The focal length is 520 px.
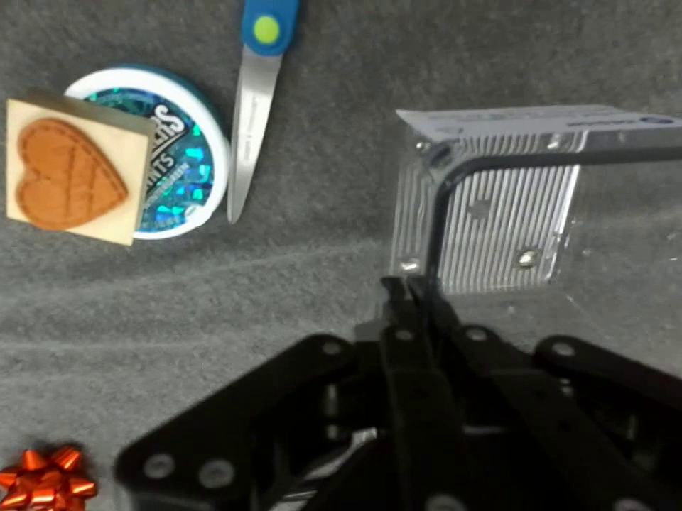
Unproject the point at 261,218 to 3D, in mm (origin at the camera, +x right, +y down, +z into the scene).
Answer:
(-40, -19, 262)

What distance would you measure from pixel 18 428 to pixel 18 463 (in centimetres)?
3.6

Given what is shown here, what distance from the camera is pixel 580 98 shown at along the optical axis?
0.241 metres

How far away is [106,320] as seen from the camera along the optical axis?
0.289 meters

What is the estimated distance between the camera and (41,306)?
28.0 cm

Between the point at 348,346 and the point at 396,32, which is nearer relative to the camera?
the point at 348,346

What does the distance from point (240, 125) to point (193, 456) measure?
17.5cm

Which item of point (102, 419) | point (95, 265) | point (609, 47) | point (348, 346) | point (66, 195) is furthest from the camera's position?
point (102, 419)

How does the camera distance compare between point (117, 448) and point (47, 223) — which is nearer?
point (47, 223)

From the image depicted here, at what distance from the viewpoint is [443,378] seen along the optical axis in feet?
0.339

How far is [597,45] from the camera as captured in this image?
229 mm

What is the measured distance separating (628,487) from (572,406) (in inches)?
0.89

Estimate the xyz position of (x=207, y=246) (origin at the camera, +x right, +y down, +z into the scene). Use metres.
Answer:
(-0.069, -0.005, 0.268)

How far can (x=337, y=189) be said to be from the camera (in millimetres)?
257

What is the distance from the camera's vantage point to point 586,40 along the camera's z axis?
0.227m

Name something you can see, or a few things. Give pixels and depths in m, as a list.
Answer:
- round container (183, 171): 0.234 m
- wooden heart stamp (77, 174): 0.202 m

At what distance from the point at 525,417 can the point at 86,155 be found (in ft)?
0.595

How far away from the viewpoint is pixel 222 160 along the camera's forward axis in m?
0.233
